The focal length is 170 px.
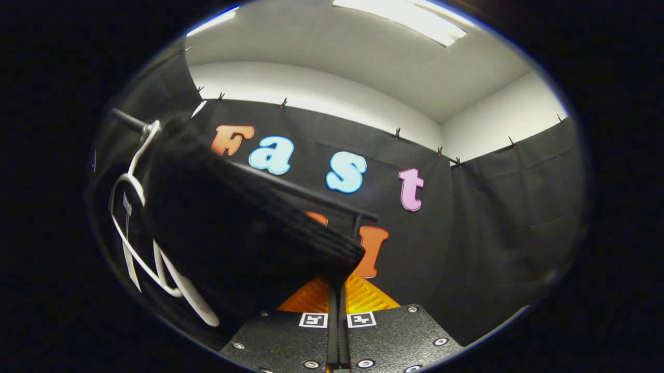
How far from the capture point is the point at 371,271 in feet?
2.150

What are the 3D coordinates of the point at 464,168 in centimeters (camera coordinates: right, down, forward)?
(93.6, -17.8, 90.6)

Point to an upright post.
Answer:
(358, 223)

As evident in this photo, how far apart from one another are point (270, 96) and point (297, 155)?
1040mm

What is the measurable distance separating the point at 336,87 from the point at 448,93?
1.466 meters

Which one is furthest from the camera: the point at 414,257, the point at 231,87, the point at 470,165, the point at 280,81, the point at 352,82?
the point at 352,82

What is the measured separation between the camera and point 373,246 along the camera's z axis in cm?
70.3

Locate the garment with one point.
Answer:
[233, 223]

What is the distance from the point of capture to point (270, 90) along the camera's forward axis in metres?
1.310

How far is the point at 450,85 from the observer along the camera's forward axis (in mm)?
1254

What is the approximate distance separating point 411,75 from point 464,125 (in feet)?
3.479

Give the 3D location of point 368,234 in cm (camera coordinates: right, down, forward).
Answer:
(15.8, 23.0, 72.1)

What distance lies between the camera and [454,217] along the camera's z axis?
85.4cm

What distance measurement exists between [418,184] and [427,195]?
8.9 cm

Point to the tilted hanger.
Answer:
(140, 248)

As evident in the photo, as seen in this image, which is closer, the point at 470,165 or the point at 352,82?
the point at 470,165

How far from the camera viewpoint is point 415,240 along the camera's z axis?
0.750 m

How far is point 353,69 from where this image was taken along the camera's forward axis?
1.516 m

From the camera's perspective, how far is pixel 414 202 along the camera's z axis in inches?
32.52

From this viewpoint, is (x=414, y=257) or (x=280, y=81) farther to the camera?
(x=280, y=81)
